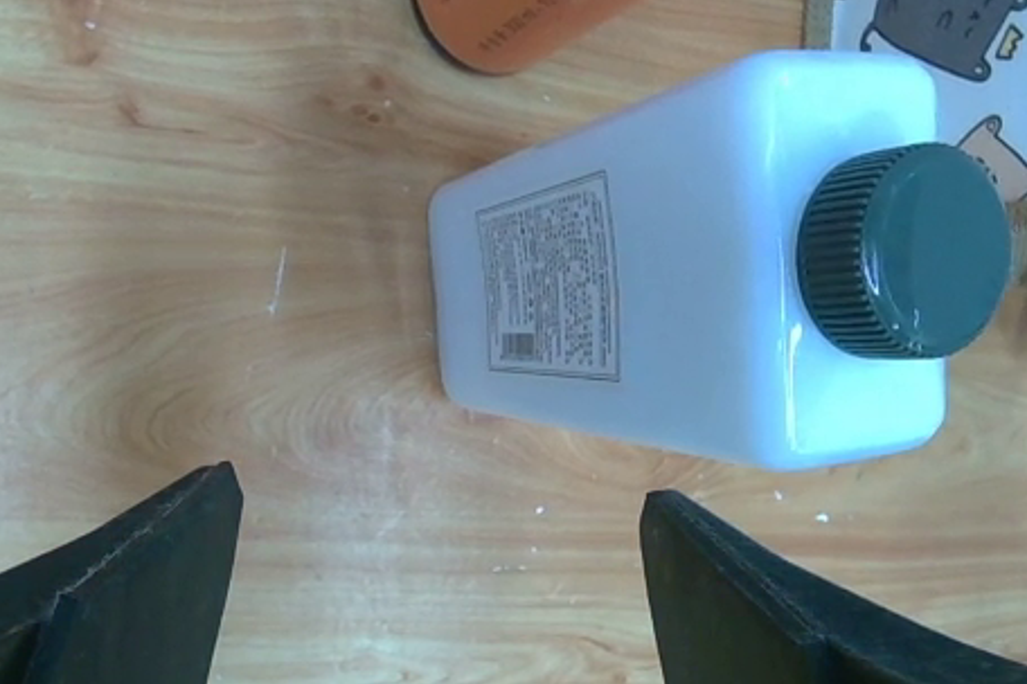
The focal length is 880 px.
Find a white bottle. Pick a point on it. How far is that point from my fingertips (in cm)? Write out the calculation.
Where the fingertips would meet: at (437, 500), depth ≈ 14.9 cm
White bottle: at (636, 293), depth ≈ 18.5 cm
Ahead = object depth - fingertip depth = 18.5 - 14.9 = 3.6 cm
Right of the fingertips ≈ 4.2 cm
Down from the fingertips ≈ -3.9 cm
Total distance = √(ahead² + right² + down²) = √(3.6² + 4.2² + (-3.9)²) = 6.8 cm
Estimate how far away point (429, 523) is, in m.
0.304
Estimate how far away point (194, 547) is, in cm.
12.5
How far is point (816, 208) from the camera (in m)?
0.147
